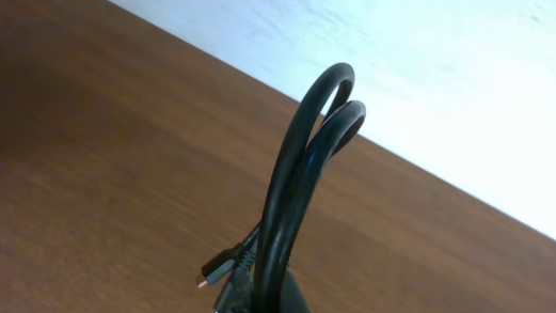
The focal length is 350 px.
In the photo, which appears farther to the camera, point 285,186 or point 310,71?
point 310,71

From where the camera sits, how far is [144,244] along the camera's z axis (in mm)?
331

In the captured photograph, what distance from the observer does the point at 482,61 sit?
379 mm

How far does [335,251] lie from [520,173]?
27.8 centimetres

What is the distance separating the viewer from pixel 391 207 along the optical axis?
0.45 meters

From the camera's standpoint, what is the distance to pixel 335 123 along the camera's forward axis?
88 mm

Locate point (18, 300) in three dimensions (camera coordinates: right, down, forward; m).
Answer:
(-0.213, 0.118, 0.274)

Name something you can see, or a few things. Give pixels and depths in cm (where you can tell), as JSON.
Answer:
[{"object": "brown wooden desk", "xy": [60, 167], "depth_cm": 34.8}, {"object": "pale wall", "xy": [443, 72], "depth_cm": 40.3}, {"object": "tight hairpin", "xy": [328, 103]}, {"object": "small plug", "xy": [210, 277]}]

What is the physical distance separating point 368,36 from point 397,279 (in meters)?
0.28

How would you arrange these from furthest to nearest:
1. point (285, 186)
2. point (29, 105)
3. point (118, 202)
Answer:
point (29, 105)
point (118, 202)
point (285, 186)

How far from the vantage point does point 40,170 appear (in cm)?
34.0

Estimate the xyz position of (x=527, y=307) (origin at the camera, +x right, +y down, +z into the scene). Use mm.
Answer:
(312, 188, 428)

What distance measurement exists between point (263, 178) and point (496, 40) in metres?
0.29

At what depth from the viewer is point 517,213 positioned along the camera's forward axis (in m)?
0.51

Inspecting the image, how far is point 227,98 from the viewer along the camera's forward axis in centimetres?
47.1

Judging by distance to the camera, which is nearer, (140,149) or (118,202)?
(118,202)

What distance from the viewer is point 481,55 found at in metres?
0.38

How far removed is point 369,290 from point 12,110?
0.43 m
